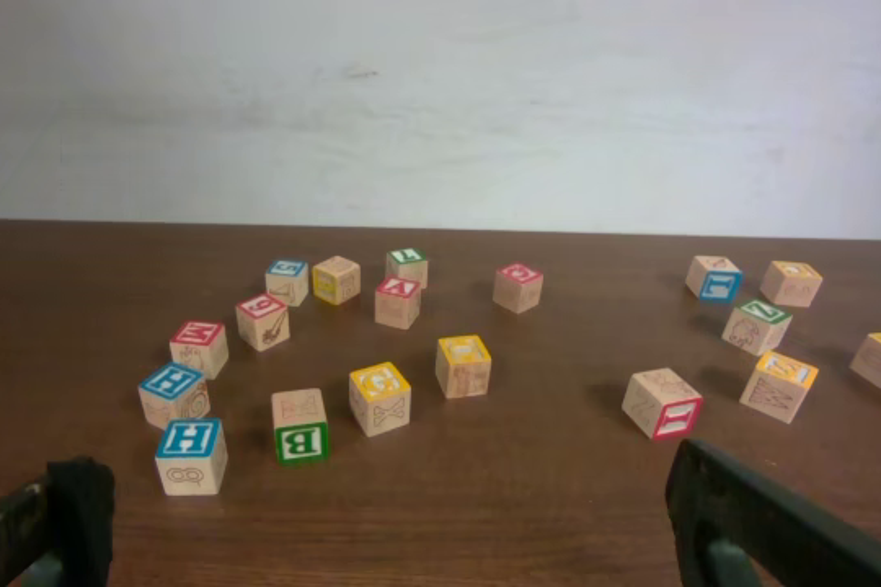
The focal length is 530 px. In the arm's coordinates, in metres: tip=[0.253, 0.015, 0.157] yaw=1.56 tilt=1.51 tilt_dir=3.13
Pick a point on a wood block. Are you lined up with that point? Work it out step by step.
Wood block: pixel (379, 388)
Spot straight below the gripper: below the image
Error right in the image: about 0.004 m
Error up in the image: about 0.193 m
Image right, in the arm's axes = (cos(yaw), sin(yaw)) = (cos(1.56), sin(1.56)) = (0.011, 1.000)
Image up, in the arm's axes = (-sin(yaw), cos(yaw)) = (-1.000, 0.011)
Move = error right * image right + error up * image up = 0.004 * (0.011, 1.000) + 0.193 * (-1.000, 0.011) = (-0.193, 0.006) m
Goal = tip + move = (0.253, 0.015) + (-0.193, 0.006) = (0.060, 0.021) m
Distance to move = sqrt((-0.193)^2 + 0.006^2) = 0.193 m
Lined up (within 0.02 m)? 0.193 >= 0.02, so no
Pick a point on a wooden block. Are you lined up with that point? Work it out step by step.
Wooden block: pixel (782, 380)
Spot straight below the gripper: below the image
Error right in the image: about 0.268 m
Error up in the image: about 0.207 m
Image right, in the arm's axes = (cos(yaw), sin(yaw)) = (cos(1.56), sin(1.56)) = (0.011, 1.000)
Image up, in the arm's axes = (-sin(yaw), cos(yaw)) = (-1.000, 0.011)
Move = error right * image right + error up * image up = 0.268 * (0.011, 1.000) + 0.207 * (-1.000, 0.011) = (-0.204, 0.270) m
Goal = tip + move = (0.253, 0.015) + (-0.204, 0.270) = (0.049, 0.285) m
Distance to move = sqrt((-0.204)^2 + 0.270^2) = 0.338 m
Lined up (within 0.02 m)? 0.338 >= 0.02, so no
